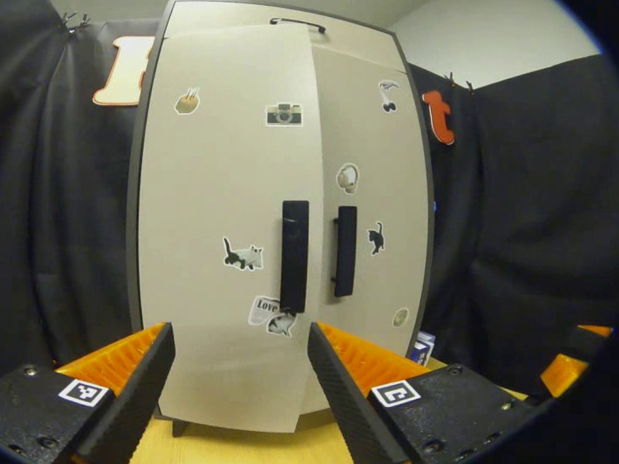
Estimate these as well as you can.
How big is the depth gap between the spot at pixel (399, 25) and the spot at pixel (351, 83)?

Approximately 101.1 cm.

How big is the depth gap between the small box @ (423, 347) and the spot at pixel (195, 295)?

Approximately 18.1 cm.

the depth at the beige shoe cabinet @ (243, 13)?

Approximately 35.3 cm.

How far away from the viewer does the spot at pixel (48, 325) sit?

Approximately 43.9 cm.

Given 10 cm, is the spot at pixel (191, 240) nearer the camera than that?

No.

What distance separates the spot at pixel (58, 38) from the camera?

Approximately 33.8 cm.

